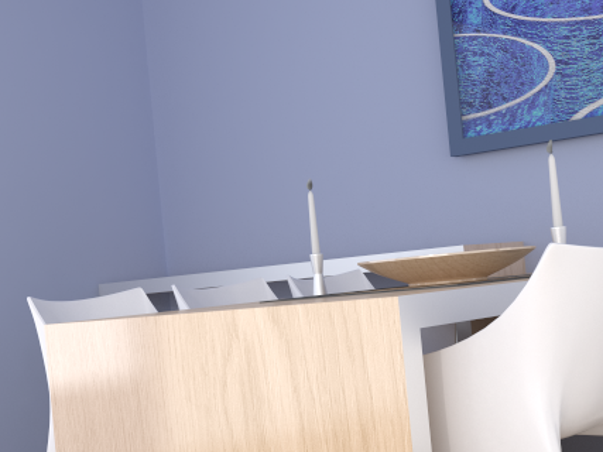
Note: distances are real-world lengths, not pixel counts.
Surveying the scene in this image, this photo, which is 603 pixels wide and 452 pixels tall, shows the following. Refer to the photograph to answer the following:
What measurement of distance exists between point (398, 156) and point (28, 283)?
5.32ft

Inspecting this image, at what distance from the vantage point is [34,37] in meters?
5.37

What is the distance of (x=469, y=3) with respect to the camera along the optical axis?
486 cm

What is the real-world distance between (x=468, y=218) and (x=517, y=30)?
74 centimetres

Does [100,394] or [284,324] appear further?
[100,394]

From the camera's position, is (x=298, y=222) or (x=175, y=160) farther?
(x=175, y=160)

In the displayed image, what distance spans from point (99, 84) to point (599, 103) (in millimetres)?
2262

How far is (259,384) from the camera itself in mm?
2602

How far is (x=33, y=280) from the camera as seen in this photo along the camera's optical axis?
5.21 meters

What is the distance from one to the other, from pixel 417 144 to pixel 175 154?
129cm

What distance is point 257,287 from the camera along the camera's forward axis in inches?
160

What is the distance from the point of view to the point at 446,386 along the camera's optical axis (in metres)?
2.52

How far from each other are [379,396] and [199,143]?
3.45 metres

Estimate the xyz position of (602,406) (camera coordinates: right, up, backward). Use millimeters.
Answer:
(599, -361, -2547)

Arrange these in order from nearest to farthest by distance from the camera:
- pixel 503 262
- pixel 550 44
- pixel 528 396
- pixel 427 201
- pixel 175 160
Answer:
pixel 528 396 → pixel 503 262 → pixel 550 44 → pixel 427 201 → pixel 175 160

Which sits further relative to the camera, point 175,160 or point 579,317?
point 175,160

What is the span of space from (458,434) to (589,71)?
94.3 inches

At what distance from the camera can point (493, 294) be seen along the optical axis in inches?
107

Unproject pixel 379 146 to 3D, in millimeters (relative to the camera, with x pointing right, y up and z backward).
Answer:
(314, 325, -5187)

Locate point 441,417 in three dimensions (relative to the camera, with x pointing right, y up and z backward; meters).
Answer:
(0.28, -0.39, -2.53)

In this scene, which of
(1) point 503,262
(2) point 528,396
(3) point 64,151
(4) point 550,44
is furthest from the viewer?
(3) point 64,151

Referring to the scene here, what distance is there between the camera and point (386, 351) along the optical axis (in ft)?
7.94

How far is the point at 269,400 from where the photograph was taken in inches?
102
